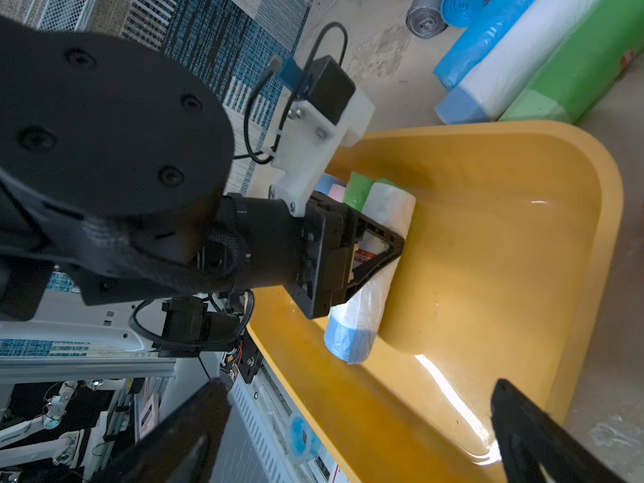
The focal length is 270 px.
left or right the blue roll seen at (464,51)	right
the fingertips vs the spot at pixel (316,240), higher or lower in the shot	lower
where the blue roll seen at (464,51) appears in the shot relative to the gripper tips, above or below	above
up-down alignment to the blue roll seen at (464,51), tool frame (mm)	up: 123
